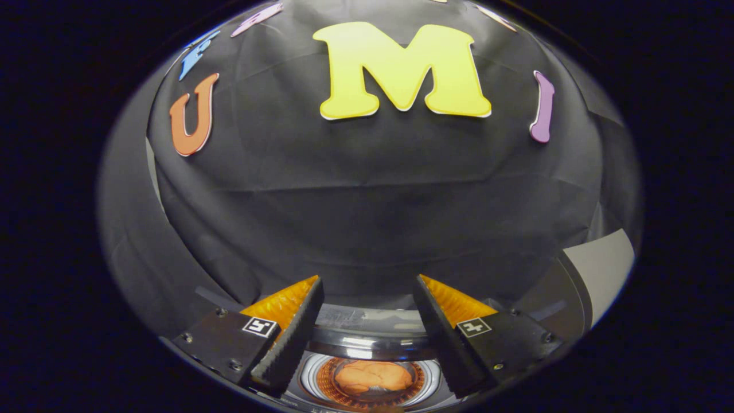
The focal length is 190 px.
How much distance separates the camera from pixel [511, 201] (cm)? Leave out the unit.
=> 31.5
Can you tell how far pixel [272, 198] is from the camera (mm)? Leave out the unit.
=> 357
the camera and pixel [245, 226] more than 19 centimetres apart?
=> yes
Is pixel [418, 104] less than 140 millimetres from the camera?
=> no
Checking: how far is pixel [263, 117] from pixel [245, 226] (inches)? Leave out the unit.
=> 12.8
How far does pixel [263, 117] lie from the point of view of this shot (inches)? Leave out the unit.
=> 10.2
